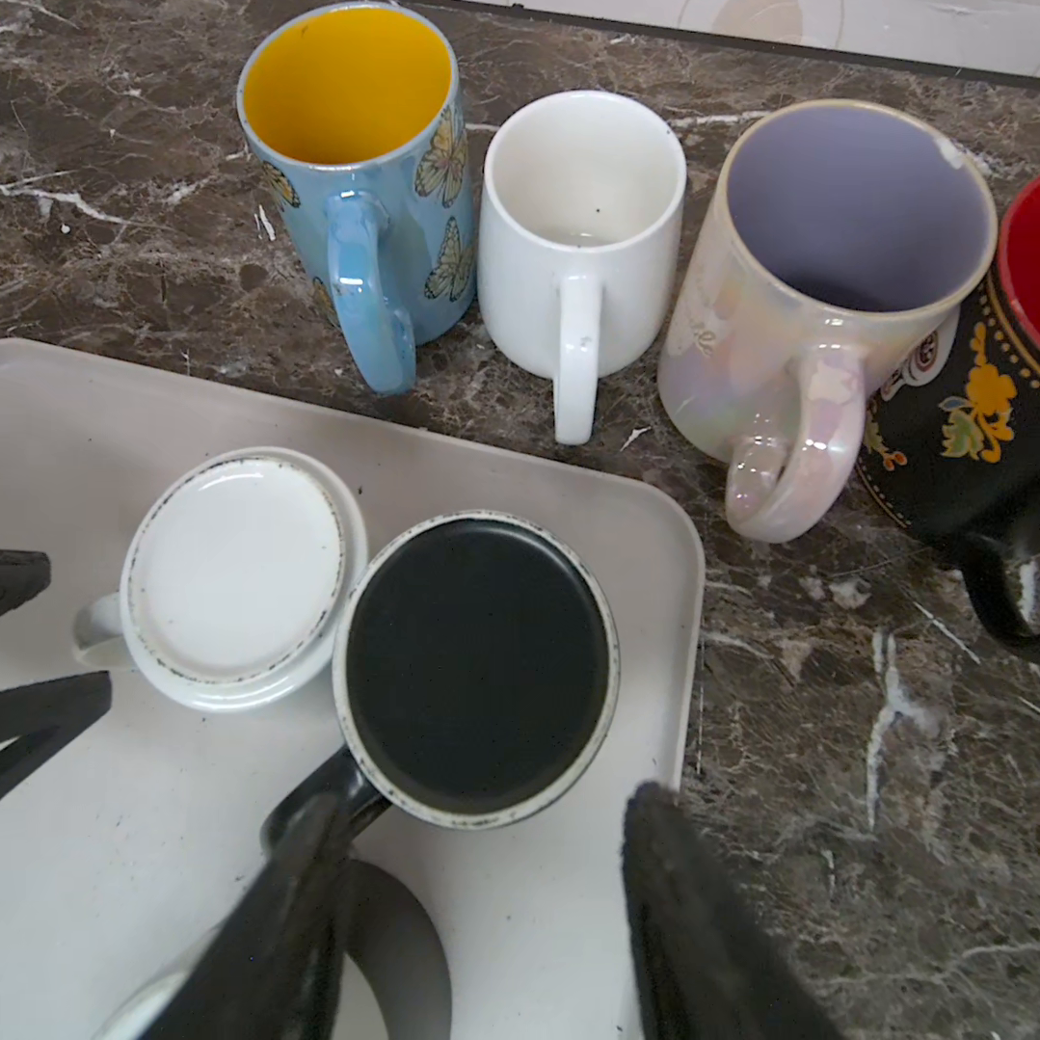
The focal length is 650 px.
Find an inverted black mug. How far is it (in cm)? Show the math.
Pixel: (475, 665)
Edges: (334, 661), (592, 758)
Size in the image = √((592 − 334)² + (758 − 661)²) = 276 px
True size ≈ 7.3 cm
Depth = focal length × true size / size in the image = 650 × 7.3 / 276 = 17.2 cm
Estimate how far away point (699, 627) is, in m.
0.258
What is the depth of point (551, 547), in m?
0.187
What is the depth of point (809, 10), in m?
0.416
